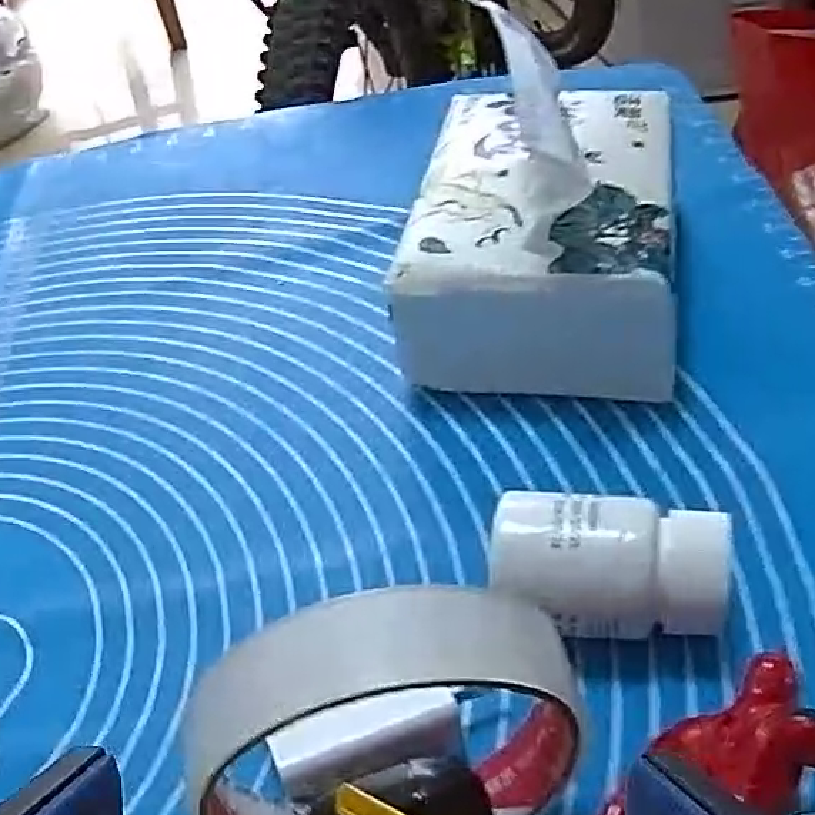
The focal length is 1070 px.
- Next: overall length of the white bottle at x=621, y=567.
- Roughly 61 mm.
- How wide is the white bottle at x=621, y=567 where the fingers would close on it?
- 36 mm, roughly.
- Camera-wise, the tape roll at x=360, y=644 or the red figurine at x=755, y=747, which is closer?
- It's the tape roll.
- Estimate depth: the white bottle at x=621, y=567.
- 264 mm, roughly.
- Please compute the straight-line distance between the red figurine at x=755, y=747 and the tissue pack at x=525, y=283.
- They're about 159 mm apart.
